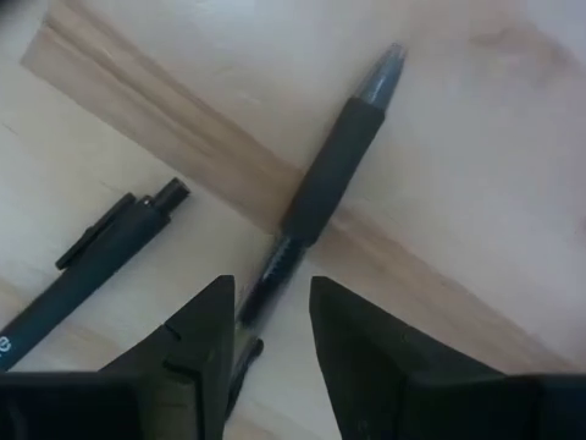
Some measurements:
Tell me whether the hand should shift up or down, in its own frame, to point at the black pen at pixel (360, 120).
up
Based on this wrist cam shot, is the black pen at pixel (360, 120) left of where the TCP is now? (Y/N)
N
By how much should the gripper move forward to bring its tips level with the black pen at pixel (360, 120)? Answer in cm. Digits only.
1.4
